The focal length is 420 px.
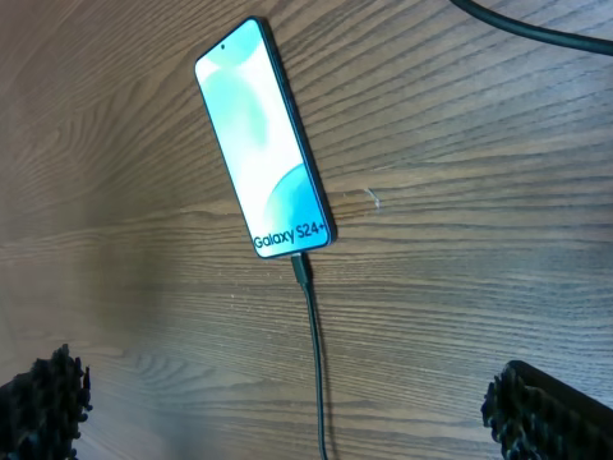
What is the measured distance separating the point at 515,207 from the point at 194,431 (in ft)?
1.390

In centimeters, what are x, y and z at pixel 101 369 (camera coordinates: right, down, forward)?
(-29.3, 20.0, 58.5)

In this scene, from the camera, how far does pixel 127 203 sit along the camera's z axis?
428 millimetres

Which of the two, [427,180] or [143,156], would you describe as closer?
[427,180]

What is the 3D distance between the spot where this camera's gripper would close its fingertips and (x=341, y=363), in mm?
226

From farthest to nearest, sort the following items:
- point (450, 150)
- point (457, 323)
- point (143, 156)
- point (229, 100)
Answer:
point (143, 156), point (229, 100), point (457, 323), point (450, 150)

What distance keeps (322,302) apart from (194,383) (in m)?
0.222

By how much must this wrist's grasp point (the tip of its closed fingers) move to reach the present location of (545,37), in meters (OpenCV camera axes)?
(0.093, -0.108, 0.063)

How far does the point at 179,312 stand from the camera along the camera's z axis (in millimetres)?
423

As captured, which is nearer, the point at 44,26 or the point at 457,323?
the point at 457,323

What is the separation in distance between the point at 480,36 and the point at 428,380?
7.96 inches

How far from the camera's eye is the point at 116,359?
1.791ft

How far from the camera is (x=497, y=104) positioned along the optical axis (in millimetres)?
204

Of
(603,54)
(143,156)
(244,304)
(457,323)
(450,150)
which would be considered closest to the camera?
(603,54)

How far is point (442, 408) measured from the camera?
0.877 feet

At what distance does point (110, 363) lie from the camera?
1.841ft

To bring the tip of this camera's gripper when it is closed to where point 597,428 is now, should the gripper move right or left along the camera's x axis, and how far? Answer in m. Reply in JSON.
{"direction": "right", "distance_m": 0.048}

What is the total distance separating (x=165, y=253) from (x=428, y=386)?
0.272 m

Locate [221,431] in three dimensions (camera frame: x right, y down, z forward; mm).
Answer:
(-90, 213, 436)

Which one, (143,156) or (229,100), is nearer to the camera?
(229,100)

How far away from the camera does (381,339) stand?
282mm

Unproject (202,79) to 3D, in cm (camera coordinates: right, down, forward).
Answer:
(-7.8, -11.2, 30.7)

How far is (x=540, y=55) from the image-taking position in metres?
0.188

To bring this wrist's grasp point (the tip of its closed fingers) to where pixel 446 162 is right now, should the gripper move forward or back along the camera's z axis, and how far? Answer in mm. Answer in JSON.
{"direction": "forward", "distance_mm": 131}

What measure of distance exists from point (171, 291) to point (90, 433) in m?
0.446

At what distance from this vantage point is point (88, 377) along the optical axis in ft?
2.044

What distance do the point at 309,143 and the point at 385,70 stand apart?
0.068 m
